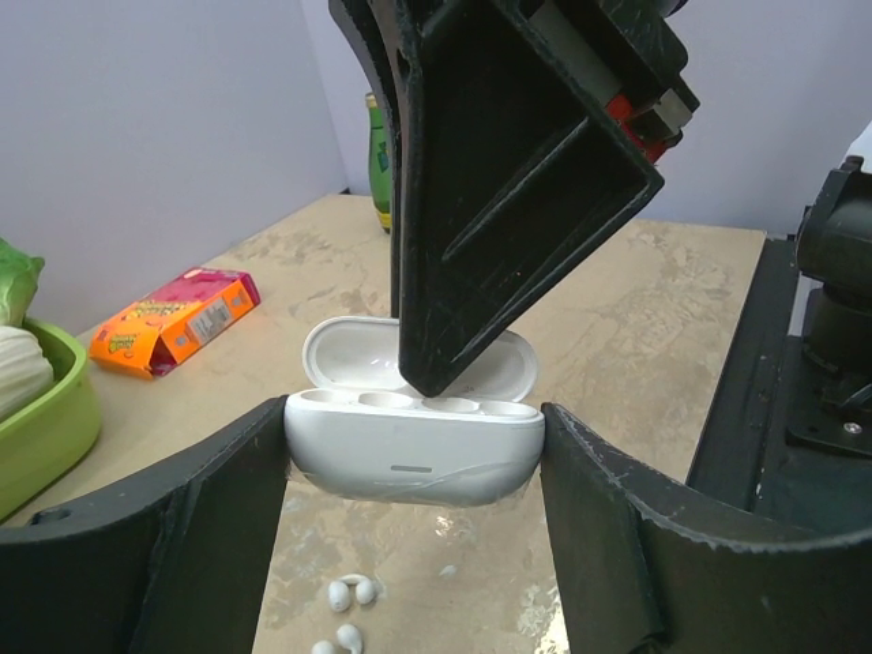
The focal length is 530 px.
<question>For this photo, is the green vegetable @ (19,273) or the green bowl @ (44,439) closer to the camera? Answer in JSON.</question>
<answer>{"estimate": "green bowl"}</answer>
